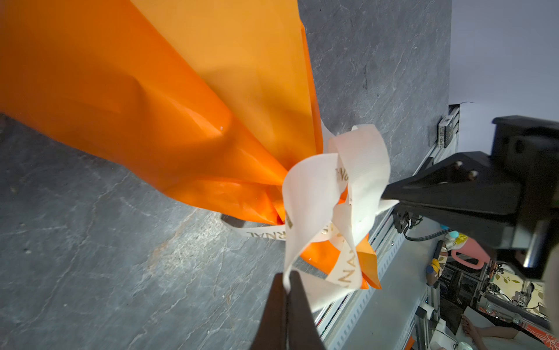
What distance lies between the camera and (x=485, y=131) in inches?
22.39

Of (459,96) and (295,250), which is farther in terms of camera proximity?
(459,96)

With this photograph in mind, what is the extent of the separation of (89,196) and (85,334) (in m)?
0.091

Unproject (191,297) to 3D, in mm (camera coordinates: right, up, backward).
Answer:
(-81, -105, -176)

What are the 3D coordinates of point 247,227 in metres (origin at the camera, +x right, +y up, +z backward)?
(-0.035, -0.050, -0.193)

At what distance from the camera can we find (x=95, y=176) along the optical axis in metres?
0.124

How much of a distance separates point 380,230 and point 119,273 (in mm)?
406

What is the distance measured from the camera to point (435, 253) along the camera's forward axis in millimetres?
685

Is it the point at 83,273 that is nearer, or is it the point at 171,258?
the point at 83,273

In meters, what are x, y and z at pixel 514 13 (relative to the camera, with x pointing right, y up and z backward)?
(0.469, 0.300, -0.397)

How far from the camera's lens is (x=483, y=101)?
526 millimetres

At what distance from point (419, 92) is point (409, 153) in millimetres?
114

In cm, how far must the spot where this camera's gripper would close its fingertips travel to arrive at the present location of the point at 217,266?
11.5

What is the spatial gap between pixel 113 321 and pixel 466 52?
2.456 ft

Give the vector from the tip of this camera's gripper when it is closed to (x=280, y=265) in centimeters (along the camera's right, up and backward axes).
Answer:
(-0.1, -5.4, -14.3)

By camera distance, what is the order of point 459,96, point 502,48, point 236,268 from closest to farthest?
point 236,268, point 502,48, point 459,96

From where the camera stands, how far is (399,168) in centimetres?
39.1

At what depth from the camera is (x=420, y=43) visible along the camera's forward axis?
1.178 ft

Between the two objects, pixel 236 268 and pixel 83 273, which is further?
pixel 236 268

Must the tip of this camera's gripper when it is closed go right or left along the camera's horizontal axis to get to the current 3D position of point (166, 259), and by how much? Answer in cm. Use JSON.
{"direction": "left", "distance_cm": 9.2}

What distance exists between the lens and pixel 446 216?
148mm

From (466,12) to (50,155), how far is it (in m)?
0.689

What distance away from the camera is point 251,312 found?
0.223 metres

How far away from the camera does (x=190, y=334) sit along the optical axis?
0.596 ft

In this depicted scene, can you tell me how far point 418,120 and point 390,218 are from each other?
20.0 cm

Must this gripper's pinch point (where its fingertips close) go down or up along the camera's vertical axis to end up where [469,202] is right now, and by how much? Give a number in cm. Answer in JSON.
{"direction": "up", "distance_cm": 3.1}

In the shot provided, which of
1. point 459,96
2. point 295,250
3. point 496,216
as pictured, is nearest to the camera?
point 295,250
